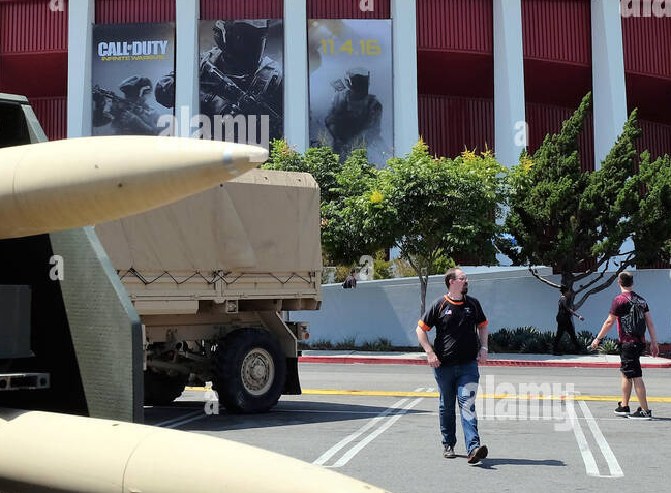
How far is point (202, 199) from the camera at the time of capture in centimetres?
1346

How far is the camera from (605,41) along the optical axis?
38.4m

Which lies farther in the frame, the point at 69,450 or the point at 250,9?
the point at 250,9

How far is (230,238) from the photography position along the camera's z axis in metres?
13.7

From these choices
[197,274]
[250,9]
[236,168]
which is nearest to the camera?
[236,168]

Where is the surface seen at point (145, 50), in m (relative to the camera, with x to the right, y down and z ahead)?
(-6.74, -6.98, 37.16)

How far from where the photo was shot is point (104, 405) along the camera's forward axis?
5160mm

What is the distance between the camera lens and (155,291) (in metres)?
12.9

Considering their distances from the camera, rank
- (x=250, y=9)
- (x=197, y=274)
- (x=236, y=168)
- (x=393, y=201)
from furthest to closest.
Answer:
(x=250, y=9)
(x=393, y=201)
(x=197, y=274)
(x=236, y=168)

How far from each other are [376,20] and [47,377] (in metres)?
33.7

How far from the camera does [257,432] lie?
12314 millimetres

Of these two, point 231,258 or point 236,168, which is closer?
point 236,168

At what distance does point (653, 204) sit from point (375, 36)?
12254 millimetres

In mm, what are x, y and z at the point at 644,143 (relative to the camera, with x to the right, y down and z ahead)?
(12086, -4117, 43535)

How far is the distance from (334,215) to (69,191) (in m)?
25.4

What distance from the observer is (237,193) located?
13858 millimetres

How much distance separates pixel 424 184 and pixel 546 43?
12.7 meters

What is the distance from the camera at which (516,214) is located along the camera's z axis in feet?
101

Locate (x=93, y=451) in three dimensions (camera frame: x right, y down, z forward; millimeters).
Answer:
(-1028, 871, 4507)

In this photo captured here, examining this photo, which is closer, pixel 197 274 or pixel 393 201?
pixel 197 274

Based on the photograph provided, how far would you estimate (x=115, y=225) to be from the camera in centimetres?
1262

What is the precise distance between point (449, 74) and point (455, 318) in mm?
30603

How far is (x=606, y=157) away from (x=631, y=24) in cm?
1151
